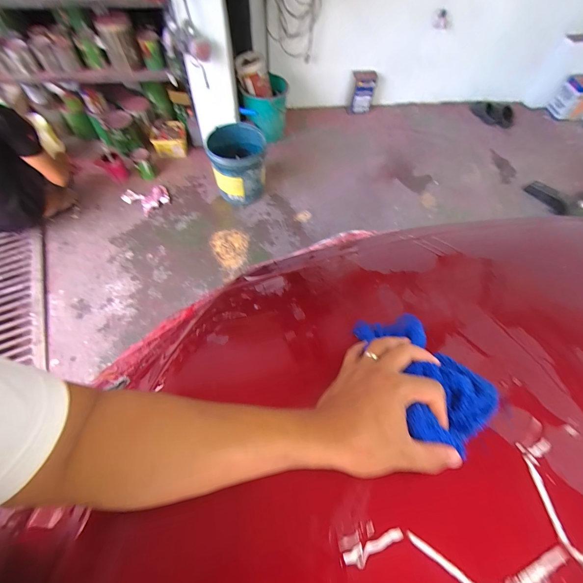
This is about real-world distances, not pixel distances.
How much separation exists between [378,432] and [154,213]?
1.849 m

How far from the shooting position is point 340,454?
261 mm

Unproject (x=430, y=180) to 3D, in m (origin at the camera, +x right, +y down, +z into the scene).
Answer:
(0.930, -0.742, 1.972)

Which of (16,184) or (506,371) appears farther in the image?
(16,184)

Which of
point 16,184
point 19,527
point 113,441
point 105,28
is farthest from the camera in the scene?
point 105,28

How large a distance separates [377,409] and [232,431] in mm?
135

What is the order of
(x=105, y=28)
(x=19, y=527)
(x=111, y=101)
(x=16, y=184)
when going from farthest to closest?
(x=111, y=101) → (x=105, y=28) → (x=16, y=184) → (x=19, y=527)

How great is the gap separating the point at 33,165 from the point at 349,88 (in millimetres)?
2194

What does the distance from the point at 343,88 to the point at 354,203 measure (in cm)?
121.3

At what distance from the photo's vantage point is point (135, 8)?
188.8cm

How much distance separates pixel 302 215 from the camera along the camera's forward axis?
1693mm

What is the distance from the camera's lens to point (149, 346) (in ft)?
1.608

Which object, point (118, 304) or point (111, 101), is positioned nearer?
point (118, 304)

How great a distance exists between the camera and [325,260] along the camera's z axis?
0.580 m

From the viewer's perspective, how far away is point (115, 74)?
191.7 centimetres

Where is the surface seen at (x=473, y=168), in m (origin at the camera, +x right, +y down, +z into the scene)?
(1.172, -0.795, 1.895)

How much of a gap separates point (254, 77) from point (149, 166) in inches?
34.16

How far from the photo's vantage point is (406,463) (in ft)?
0.860

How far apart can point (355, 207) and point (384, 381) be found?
165.0 centimetres

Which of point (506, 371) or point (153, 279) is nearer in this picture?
point (506, 371)

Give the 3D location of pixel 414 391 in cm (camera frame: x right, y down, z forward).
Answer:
(11.7, 9.5, 27.8)

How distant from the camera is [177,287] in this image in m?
1.479

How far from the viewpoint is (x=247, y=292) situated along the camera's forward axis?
0.678m
